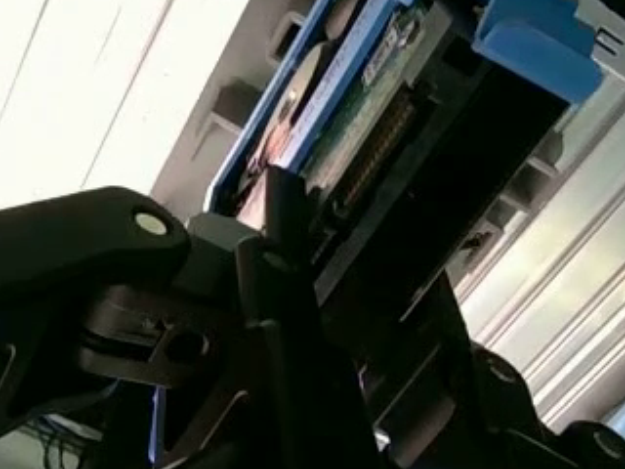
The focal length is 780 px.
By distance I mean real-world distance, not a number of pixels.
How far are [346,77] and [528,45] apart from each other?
0.183 feet

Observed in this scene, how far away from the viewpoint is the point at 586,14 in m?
0.281

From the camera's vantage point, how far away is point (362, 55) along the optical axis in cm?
16.4

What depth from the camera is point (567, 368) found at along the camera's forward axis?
558mm

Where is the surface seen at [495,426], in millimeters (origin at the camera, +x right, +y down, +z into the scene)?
(26, 27, 108)

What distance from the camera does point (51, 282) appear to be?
0.091 m

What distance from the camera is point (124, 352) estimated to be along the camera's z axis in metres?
0.108

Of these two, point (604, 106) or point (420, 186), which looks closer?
point (420, 186)

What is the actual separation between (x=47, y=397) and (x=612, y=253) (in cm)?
47.5

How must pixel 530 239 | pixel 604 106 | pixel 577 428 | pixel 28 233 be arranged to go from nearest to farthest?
pixel 28 233, pixel 577 428, pixel 604 106, pixel 530 239

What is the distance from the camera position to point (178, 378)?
0.112 metres

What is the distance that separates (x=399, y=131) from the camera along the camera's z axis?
13.2cm

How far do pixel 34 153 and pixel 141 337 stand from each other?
1.380 feet

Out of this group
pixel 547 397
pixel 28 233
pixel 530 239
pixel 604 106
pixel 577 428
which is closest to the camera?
pixel 28 233

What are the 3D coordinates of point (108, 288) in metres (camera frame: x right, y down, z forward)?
(-0.027, 0.007, 0.102)

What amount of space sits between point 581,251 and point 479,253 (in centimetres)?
7.9

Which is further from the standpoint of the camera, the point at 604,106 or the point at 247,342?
the point at 604,106

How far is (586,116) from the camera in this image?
474mm

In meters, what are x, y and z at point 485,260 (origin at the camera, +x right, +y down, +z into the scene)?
(0.115, 0.018, 0.520)

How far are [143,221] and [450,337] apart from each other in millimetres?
56

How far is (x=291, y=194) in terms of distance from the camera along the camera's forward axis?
147mm

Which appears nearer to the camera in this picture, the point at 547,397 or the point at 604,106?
the point at 604,106

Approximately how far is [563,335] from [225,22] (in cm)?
31.0
